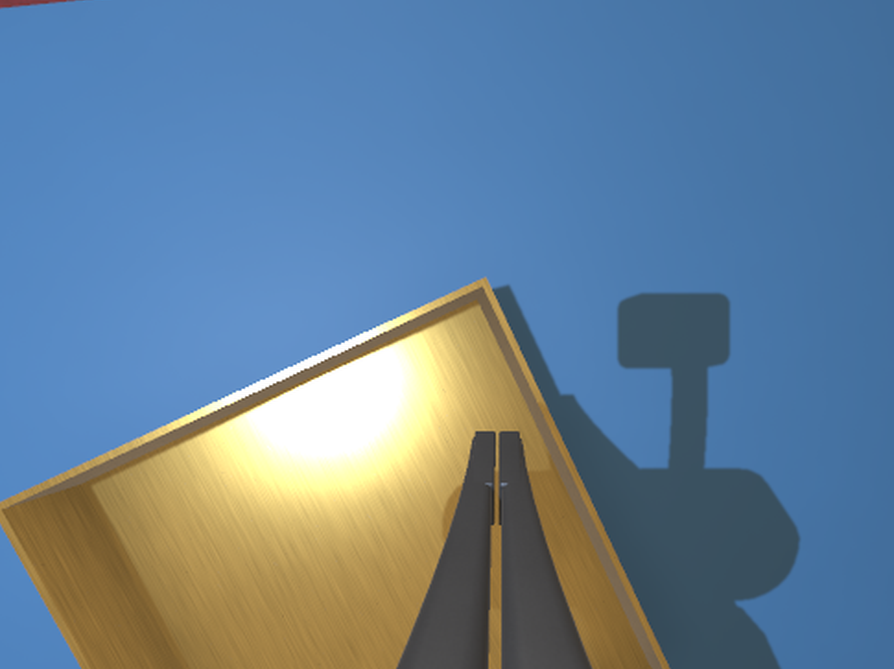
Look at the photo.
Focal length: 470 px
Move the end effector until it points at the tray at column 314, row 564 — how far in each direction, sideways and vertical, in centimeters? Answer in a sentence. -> The gripper is lined up with the tray at column 314, row 564 once it moves 10.5cm left and 13.2cm down.
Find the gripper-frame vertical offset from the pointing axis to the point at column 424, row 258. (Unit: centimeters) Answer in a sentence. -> Viewed through the wrist-mounted camera, the point at column 424, row 258 is displaced vertically from the gripper's boresight by 1.7cm up.
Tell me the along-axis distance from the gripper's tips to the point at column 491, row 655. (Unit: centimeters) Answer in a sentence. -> Looking down the gripper's axis, the fingertips are behind the point at column 491, row 655 by 3.4cm.
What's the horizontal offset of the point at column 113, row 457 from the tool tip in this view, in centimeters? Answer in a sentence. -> The side offset from the fingertips to the point at column 113, row 457 works out to 17.6cm left.
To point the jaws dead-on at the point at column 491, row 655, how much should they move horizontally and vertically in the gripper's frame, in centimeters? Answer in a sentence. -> Lining up the fingers on the point at column 491, row 655 means moving them 0.3cm left and 18.7cm down.
